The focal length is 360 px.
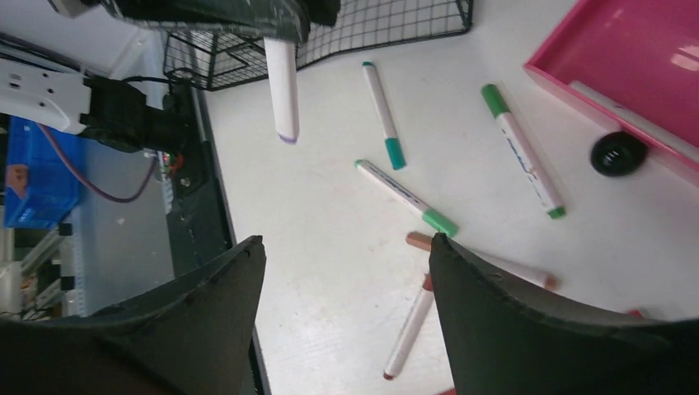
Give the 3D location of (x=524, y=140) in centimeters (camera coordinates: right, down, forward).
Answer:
(13.8, -4.8, 28.0)

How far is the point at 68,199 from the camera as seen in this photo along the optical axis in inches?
29.97

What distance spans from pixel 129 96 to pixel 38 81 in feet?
0.309

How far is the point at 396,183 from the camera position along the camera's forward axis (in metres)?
0.342

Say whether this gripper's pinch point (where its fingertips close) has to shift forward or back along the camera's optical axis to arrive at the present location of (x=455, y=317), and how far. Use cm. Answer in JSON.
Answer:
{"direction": "back", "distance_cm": 3.6}

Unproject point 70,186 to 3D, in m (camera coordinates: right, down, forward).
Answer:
(-0.606, -0.031, 0.764)

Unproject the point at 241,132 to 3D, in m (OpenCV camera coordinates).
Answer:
(-0.148, -0.094, 0.487)

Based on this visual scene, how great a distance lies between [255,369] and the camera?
429 millimetres

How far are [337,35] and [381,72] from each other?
80mm

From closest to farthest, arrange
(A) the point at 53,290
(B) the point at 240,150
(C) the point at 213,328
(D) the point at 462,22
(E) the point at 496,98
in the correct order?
(C) the point at 213,328
(E) the point at 496,98
(D) the point at 462,22
(B) the point at 240,150
(A) the point at 53,290

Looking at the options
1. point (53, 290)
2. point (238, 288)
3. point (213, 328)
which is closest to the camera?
point (213, 328)

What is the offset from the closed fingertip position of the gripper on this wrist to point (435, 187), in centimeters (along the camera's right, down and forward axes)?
(7.9, -3.0, 17.5)

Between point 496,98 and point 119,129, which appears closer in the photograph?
point 496,98

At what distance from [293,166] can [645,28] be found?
33.4 centimetres

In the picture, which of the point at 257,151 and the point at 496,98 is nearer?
the point at 496,98

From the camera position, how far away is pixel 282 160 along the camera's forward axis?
43.7cm

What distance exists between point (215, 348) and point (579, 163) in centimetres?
27.5

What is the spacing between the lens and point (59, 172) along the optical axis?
2.477 ft

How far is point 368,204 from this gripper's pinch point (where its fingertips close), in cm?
21.4

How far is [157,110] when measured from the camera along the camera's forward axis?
1.703ft

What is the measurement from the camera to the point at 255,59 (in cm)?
47.8

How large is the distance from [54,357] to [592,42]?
33.0 cm

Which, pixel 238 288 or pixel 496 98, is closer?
pixel 238 288

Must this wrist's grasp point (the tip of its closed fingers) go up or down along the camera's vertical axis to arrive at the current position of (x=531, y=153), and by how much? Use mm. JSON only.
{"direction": "up", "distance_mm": 54}

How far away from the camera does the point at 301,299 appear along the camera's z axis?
398 mm

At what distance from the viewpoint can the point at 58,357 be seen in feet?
0.157

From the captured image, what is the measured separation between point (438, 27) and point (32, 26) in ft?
2.423
